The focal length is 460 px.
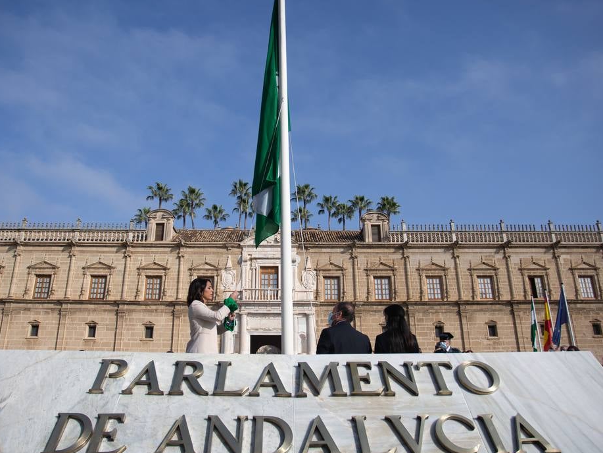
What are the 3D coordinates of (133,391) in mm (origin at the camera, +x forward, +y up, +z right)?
(3185, -1156, -1182)

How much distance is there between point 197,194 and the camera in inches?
1644

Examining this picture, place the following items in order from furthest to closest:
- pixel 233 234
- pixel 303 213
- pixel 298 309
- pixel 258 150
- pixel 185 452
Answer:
pixel 303 213 → pixel 233 234 → pixel 298 309 → pixel 258 150 → pixel 185 452

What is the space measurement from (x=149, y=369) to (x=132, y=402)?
0.27 m

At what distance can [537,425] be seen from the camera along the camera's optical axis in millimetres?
3107

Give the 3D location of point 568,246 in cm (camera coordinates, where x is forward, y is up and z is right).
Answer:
(2612, -114, 1484)

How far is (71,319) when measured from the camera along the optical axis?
79.1 feet

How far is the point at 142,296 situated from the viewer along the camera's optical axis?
24623 millimetres

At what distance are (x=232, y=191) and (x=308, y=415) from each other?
39.6m

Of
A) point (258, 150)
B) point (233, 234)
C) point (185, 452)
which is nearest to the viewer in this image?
point (185, 452)

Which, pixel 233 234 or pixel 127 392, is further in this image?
pixel 233 234

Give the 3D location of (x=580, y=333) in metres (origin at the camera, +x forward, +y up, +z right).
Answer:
(24.52, -5.63, 14.60)

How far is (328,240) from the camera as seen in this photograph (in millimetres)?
26551

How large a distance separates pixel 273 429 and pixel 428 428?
40.4 inches

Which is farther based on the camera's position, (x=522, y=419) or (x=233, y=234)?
(x=233, y=234)

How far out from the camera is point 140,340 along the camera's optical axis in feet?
78.0

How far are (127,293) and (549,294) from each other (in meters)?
22.8

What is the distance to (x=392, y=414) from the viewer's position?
3115 mm

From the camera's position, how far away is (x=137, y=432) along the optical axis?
2939 millimetres

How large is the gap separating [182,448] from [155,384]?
1.76 ft

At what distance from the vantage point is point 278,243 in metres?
24.0

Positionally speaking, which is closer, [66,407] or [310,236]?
[66,407]

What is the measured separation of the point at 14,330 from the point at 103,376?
25.3m
